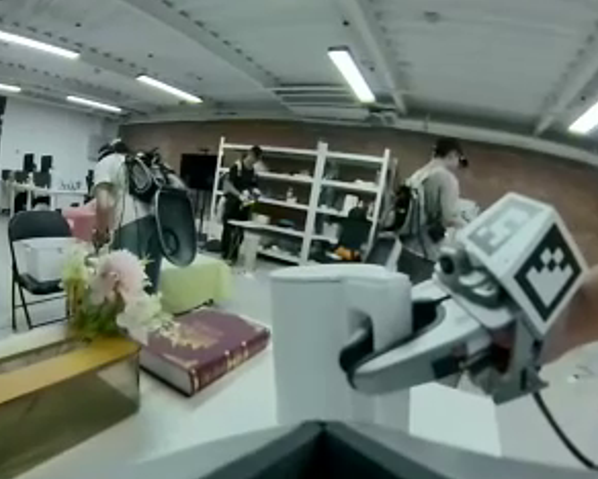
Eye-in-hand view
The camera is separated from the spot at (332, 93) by 432 centimetres.
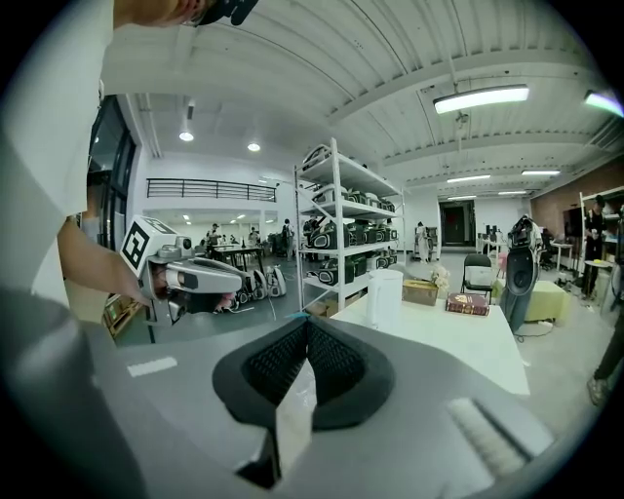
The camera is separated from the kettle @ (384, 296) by 49 centimetres.
